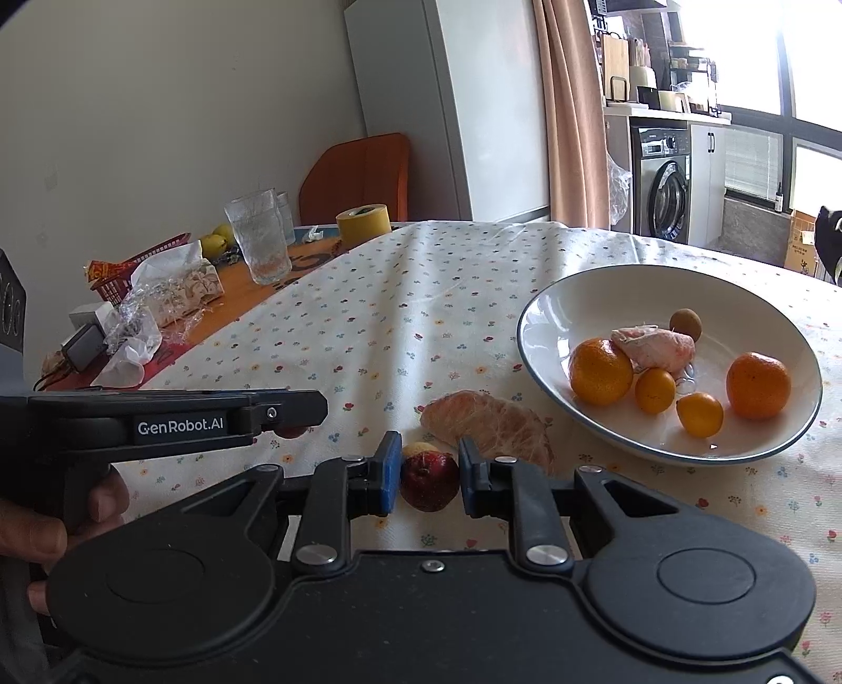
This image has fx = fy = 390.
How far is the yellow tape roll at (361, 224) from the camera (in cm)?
58.9
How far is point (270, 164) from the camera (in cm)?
115.1
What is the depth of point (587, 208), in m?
1.179
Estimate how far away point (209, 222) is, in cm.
110.0
